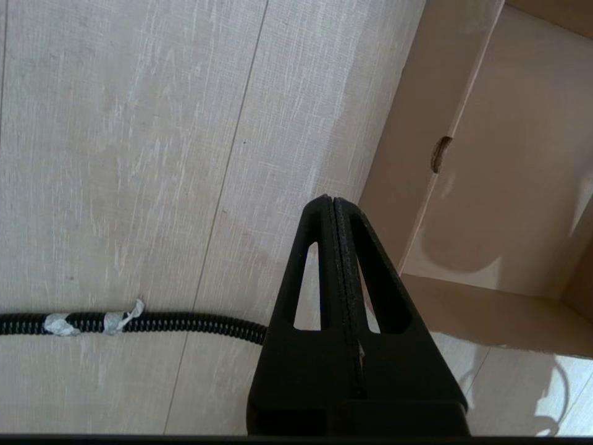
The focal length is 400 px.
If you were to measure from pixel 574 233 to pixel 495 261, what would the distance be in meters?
0.107

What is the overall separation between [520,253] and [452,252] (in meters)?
0.093

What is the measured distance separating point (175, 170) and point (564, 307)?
49.7cm

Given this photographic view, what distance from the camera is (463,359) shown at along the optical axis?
0.529 m

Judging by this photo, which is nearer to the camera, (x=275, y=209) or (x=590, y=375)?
(x=275, y=209)

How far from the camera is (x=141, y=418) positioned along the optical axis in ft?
1.541

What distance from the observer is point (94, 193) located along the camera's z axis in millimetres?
383

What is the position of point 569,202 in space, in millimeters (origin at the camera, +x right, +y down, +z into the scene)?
(325, -24, 474)

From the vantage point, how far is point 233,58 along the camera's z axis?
0.367 meters

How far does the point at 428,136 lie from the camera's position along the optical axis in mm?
325

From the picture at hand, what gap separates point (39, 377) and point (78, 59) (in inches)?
13.13

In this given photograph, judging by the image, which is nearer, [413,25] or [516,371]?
[413,25]

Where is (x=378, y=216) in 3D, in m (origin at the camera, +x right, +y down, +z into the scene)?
(0.078, -0.006, 0.379)

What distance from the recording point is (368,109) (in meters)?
0.401

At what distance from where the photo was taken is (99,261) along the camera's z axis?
1.323 feet

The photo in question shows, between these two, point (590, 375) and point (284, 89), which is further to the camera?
point (590, 375)

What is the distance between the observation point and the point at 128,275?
0.413m

